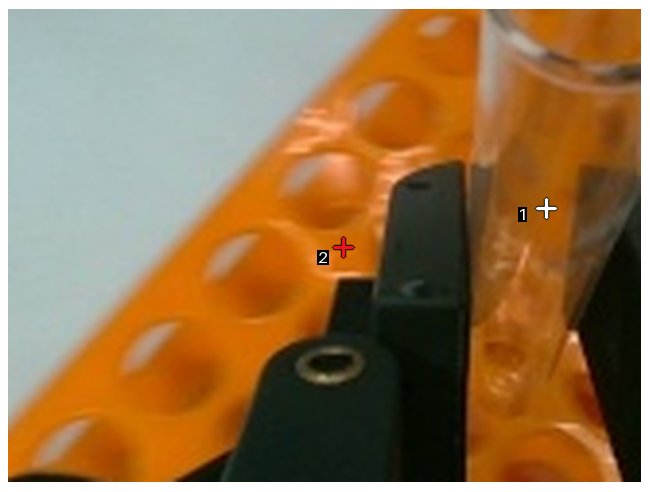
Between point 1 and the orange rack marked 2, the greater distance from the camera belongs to the orange rack marked 2.
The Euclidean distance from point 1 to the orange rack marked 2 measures 9.9 cm.
